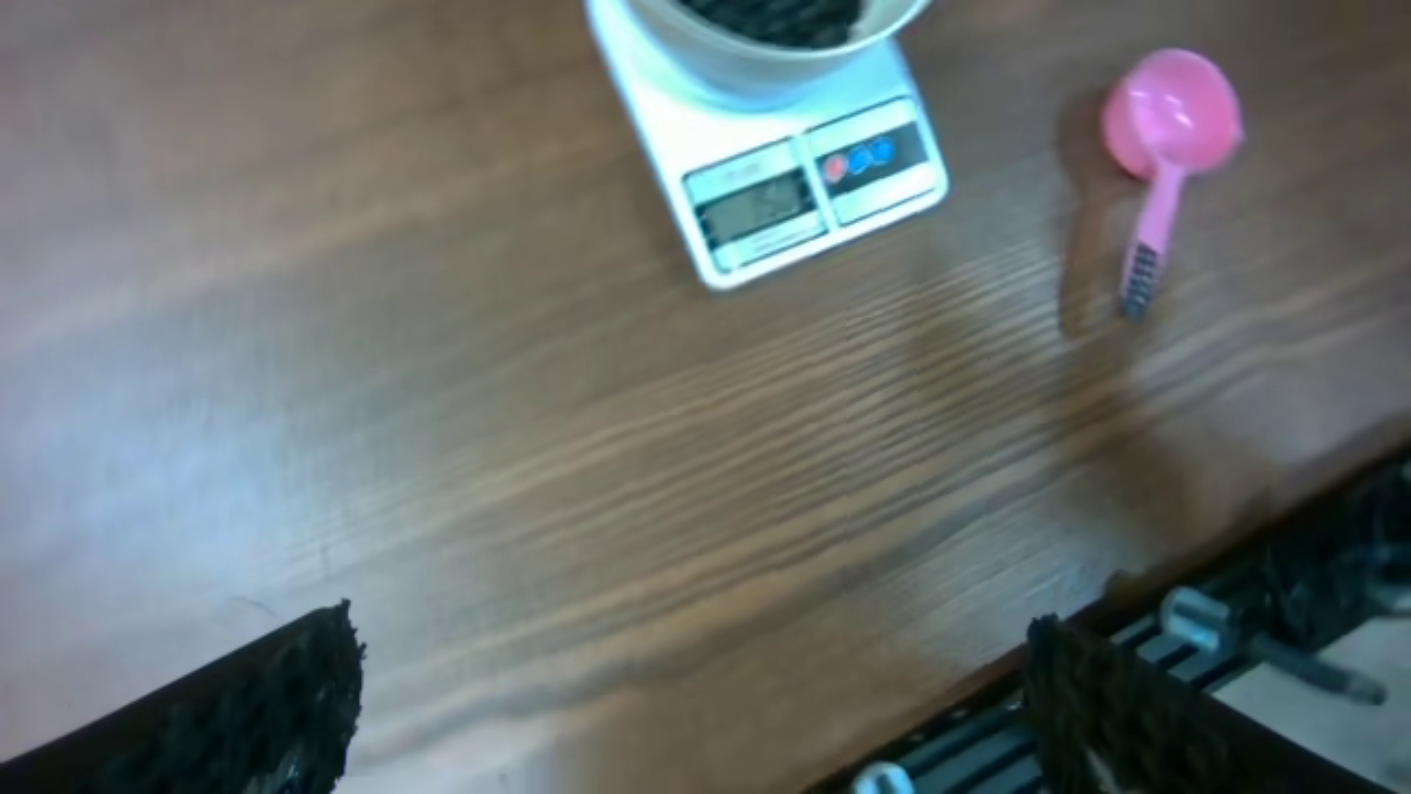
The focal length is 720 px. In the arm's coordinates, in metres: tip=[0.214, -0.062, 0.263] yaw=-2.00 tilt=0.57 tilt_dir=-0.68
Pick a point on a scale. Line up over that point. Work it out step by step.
Scale: pixel (790, 177)
Where the gripper would land: (620, 512)
Error right in the picture ≈ 0.085 m
Error up in the picture ≈ 0.177 m
Picture right, in the arm's axes = (cos(yaw), sin(yaw)) = (cos(-2.00), sin(-2.00)) = (-0.416, -0.909)
Picture up, in the arm's axes = (-sin(yaw), cos(yaw)) = (0.909, -0.416)
Move = error right * picture right + error up * picture up = 0.085 * (-0.416, -0.909) + 0.177 * (0.909, -0.416) = (0.126, -0.151) m
New position = tip + move = (0.214, -0.062) + (0.126, -0.151) = (0.340, -0.213) m
Distance to move = sqrt(0.126^2 + (-0.151)^2) = 0.197 m
Lined up before the move (within 0.02 m)? 0.197 >= 0.02, so no
